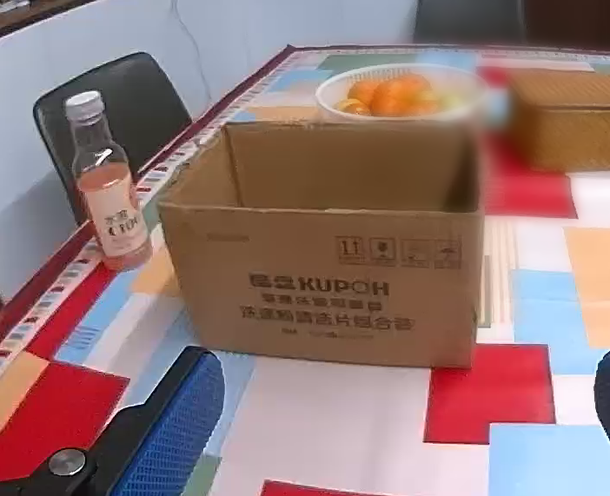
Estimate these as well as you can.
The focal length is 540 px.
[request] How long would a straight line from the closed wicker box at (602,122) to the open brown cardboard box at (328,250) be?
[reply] Approx. 46.4 centimetres
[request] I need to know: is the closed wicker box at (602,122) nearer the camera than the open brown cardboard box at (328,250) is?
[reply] No
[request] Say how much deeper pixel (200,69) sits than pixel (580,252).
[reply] Approx. 138.8 centimetres
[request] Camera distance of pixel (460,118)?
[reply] Approx. 66.1 centimetres
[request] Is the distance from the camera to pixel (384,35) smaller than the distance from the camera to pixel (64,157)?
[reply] No
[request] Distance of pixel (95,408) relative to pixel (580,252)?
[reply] Approx. 49.5 centimetres
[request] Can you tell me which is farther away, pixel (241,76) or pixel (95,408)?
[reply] Pixel (241,76)
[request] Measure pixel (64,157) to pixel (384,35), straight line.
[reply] Approx. 153.0 centimetres
